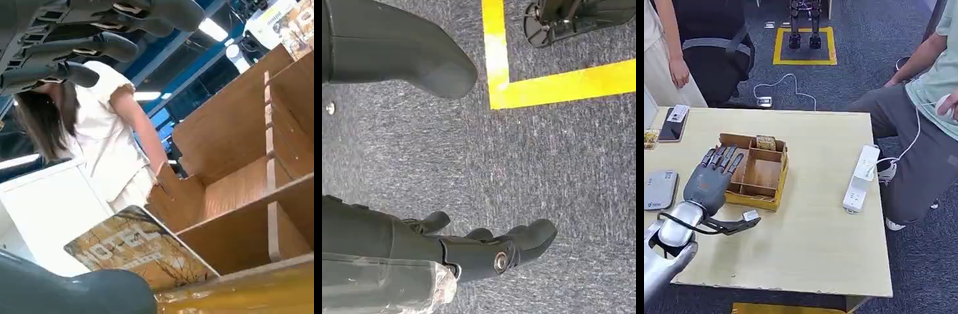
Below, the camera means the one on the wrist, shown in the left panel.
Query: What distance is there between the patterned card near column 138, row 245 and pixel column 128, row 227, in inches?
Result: 0.3 in
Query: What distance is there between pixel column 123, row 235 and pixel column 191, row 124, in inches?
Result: 5.7 in
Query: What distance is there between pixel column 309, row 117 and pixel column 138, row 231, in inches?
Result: 5.0 in
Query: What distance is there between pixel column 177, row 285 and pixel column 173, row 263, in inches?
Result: 0.5 in
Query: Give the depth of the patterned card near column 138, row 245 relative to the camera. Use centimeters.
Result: 9.5 cm
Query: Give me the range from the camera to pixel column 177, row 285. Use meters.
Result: 0.101 m
